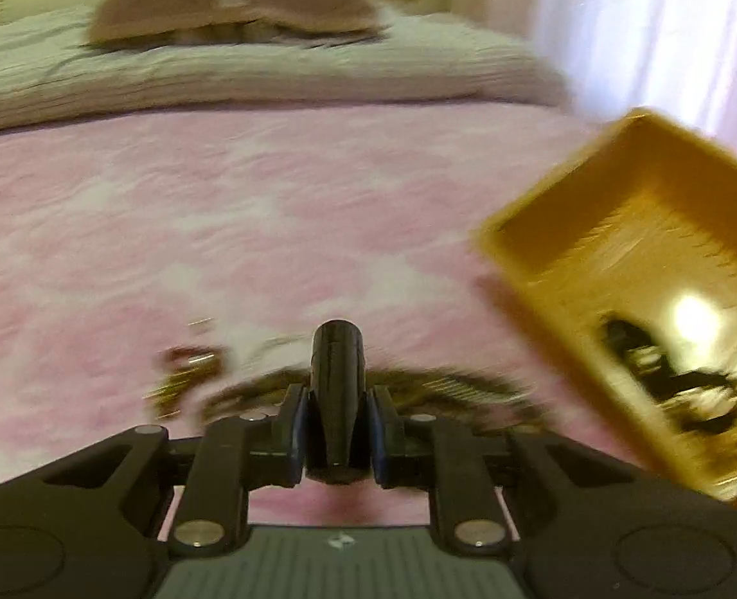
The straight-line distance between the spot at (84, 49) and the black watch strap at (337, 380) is 70 cm.
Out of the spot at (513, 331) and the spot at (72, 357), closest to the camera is the spot at (72, 357).
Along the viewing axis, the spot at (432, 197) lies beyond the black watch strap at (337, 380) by 36 cm.
